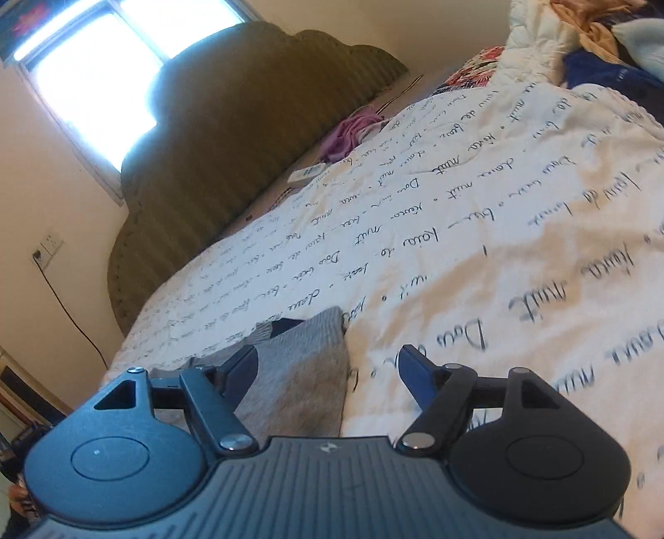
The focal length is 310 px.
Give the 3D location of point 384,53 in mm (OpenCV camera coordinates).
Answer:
(353, -1428, 1560)

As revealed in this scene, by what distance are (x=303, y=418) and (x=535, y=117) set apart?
392 millimetres

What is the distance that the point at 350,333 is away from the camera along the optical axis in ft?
0.871

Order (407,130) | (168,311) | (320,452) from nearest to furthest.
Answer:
(320,452) → (407,130) → (168,311)

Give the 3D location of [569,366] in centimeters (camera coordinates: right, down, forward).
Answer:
(13.0, 4.7, 12.6)

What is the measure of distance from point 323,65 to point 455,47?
77.7cm

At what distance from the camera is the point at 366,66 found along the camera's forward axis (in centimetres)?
148.8

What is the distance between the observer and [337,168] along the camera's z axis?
0.622 metres

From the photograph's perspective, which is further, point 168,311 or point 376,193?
point 168,311

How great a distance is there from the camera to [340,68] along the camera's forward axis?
55.21 inches

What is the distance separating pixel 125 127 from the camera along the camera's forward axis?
0.993 m

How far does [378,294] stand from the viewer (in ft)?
0.899

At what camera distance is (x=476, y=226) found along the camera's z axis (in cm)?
25.0

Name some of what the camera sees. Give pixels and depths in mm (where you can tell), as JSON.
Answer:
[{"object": "bright window", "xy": [96, 78]}, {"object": "small grey garment", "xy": [299, 365], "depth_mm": 261}]

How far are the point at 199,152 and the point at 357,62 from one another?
1055mm

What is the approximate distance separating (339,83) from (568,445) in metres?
1.738

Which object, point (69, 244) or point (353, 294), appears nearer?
point (353, 294)

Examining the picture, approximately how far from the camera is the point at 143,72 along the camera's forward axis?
38.48 inches
